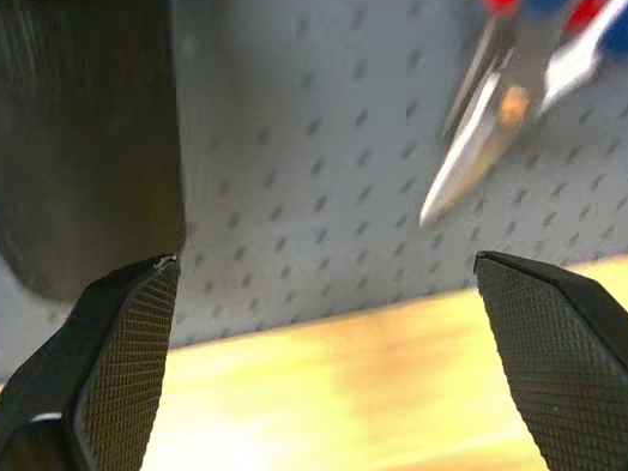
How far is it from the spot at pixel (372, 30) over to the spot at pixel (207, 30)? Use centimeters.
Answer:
6.5
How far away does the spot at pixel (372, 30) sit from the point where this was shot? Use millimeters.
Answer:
189
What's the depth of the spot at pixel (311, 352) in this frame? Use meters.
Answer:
0.307
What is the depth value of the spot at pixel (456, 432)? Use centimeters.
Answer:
26.5
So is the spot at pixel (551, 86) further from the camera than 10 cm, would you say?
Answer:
yes
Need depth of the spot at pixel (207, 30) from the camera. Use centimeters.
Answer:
17.6
